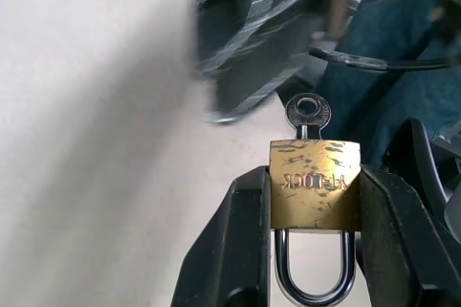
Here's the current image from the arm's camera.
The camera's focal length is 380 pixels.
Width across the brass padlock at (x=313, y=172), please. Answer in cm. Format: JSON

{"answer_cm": 2.1}

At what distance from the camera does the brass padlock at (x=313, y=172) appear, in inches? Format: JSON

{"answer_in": 3.6}

